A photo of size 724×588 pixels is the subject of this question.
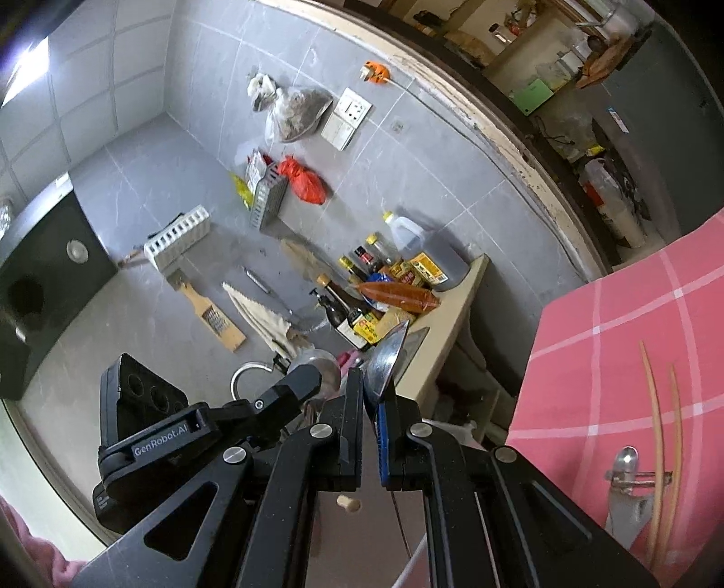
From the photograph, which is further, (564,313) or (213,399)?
(213,399)

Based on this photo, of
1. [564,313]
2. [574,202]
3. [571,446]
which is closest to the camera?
[571,446]

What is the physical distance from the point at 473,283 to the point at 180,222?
88.7 cm

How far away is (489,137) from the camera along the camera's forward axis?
0.47 meters

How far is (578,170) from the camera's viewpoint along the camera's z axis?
41.97 inches

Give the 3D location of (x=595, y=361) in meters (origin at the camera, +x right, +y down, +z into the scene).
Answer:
(0.217, 0.052, 0.190)

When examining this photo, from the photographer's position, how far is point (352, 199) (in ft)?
2.60

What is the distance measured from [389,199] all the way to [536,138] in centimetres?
94.4

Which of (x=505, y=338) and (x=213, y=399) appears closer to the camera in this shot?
(x=213, y=399)

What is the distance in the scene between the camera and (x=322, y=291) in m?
0.88

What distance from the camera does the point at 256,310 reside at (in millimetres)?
824

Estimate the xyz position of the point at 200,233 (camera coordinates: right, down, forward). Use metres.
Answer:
(-0.573, -0.251, 0.833)

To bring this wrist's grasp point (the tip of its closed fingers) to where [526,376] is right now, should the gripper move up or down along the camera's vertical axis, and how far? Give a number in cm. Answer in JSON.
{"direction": "down", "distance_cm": 4.5}

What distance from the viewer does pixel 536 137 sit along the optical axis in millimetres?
967

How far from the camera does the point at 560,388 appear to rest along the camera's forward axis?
21.6 cm

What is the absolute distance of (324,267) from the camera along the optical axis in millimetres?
1032

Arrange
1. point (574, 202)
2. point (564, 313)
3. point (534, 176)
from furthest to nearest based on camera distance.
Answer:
point (574, 202) → point (534, 176) → point (564, 313)

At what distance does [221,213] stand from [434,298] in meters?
0.84

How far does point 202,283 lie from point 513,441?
37.25 inches

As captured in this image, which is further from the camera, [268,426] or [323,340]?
[323,340]

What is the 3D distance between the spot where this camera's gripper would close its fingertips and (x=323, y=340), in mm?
827

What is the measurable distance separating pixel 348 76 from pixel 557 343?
0.70 meters

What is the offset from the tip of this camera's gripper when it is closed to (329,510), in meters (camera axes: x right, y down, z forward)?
(-0.022, 0.088, 0.005)

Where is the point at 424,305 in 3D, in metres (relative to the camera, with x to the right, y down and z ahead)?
(0.151, 0.001, 0.684)

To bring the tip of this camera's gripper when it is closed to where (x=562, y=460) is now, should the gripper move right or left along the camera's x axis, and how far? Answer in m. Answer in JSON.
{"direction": "right", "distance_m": 0.164}

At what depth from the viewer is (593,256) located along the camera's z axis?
498 millimetres

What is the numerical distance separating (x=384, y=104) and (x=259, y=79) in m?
0.40
